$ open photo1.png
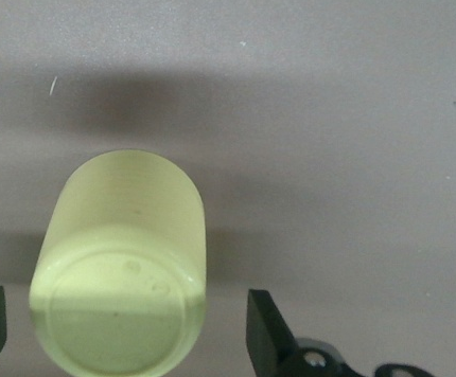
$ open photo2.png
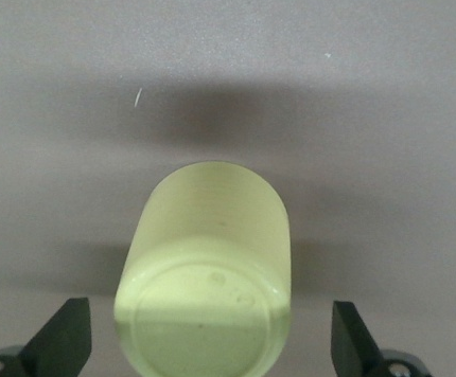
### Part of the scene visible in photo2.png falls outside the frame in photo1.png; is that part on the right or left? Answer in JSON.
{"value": "left"}

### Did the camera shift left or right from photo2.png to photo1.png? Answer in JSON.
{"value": "right"}

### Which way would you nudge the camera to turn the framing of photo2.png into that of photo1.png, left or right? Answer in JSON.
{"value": "right"}

